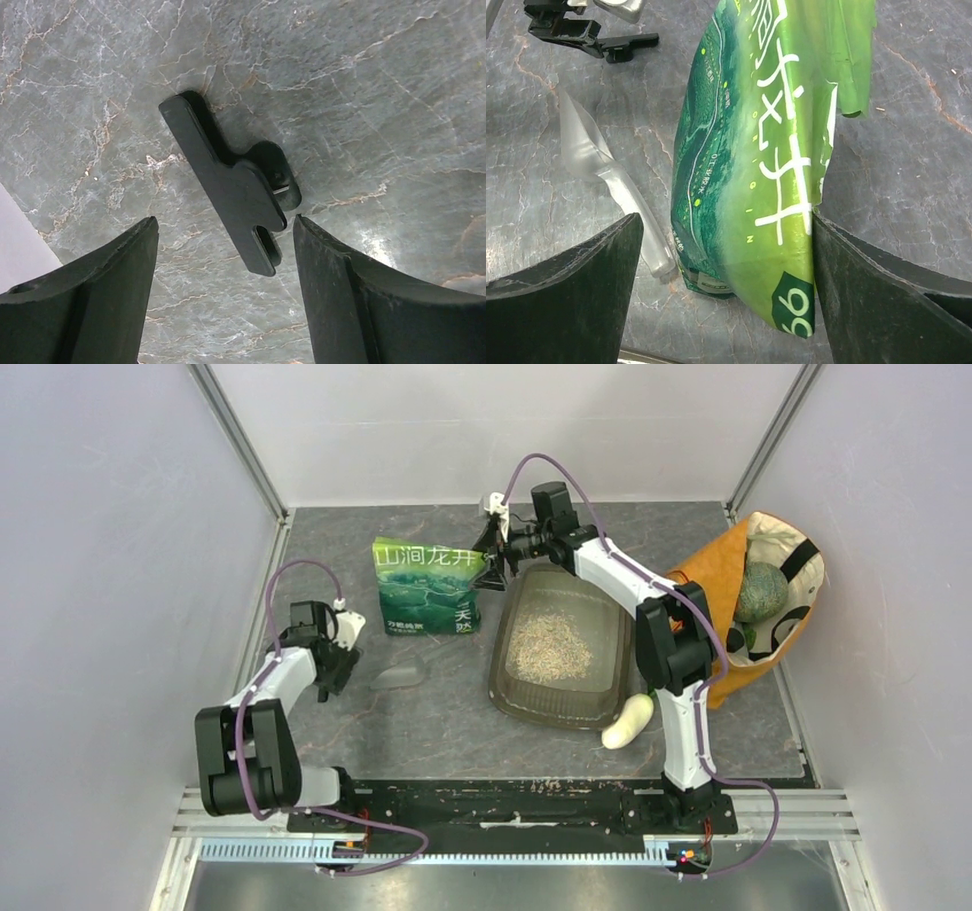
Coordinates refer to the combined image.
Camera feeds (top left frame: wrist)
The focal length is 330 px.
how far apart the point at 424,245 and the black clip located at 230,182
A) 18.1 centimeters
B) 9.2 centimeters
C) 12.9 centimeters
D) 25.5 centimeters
B

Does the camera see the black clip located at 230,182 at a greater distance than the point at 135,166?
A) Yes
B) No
B

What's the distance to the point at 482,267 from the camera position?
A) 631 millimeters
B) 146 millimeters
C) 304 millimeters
B

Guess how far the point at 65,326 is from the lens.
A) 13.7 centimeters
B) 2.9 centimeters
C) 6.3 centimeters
C

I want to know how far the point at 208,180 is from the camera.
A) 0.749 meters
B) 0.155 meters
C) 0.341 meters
B

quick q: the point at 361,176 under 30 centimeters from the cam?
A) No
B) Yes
B

